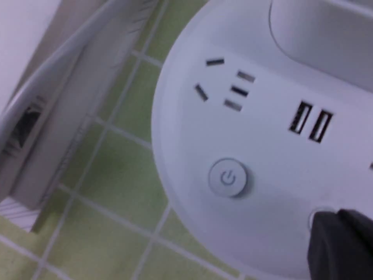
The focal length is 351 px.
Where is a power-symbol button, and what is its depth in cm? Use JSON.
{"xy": [228, 178], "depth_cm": 15.3}
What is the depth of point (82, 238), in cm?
18.9
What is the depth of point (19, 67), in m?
0.16
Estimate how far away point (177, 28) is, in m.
0.19
